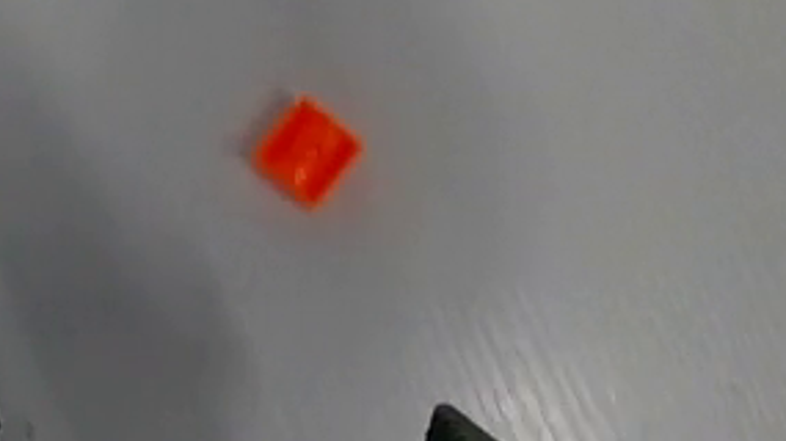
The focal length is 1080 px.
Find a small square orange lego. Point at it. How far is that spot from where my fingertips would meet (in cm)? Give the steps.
Where the fingertips would meet: pixel (204, 425), depth: about 14.9 cm
Small square orange lego: pixel (310, 150), depth: about 20.9 cm
Ahead = object depth - fingertip depth = 20.9 - 14.9 = 6.0 cm
Right of the fingertips: about 1.8 cm
Down from the fingertips: about -4.6 cm
Straight-line distance = sqrt(ahead^2 + right^2 + down^2) = sqrt(6.0^2 + 1.8^2 + (-4.6)^2) = 7.8 cm
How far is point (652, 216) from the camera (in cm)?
22.0
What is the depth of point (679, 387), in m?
0.220
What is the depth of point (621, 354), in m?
0.219
